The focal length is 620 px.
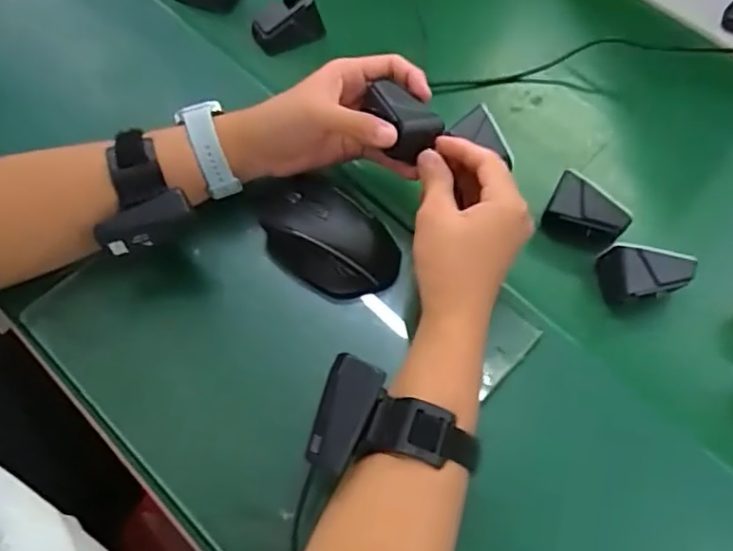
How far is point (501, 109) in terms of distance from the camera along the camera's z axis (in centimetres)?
60.5

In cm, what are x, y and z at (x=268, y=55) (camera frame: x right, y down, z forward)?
(-10.0, -22.4, 63.5)

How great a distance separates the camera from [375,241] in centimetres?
49.1

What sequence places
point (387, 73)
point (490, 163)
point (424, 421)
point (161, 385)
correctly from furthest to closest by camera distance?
point (161, 385) → point (387, 73) → point (490, 163) → point (424, 421)

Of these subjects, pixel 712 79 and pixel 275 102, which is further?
pixel 712 79

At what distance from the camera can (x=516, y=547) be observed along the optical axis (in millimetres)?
637

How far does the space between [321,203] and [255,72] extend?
9.02 inches

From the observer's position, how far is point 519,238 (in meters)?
0.418

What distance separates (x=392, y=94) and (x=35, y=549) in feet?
1.334

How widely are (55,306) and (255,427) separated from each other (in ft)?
0.628

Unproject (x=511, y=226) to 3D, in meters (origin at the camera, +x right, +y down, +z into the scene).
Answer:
(0.096, -0.032, 0.413)

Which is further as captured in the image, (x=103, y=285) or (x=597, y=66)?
(x=597, y=66)

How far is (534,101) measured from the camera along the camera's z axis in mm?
621

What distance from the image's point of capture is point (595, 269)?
519 millimetres

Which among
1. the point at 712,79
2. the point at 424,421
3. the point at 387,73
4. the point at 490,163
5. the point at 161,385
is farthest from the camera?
the point at 712,79

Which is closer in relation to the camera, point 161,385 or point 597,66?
point 161,385

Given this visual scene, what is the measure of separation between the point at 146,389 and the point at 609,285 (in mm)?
394

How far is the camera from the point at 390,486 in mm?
375

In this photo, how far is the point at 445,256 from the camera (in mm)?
410

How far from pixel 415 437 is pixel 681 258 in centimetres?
26.9

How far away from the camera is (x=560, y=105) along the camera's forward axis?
0.613 meters

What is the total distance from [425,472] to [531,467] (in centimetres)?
32.0

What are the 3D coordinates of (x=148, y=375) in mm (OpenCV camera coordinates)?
(-185, 85, 530)
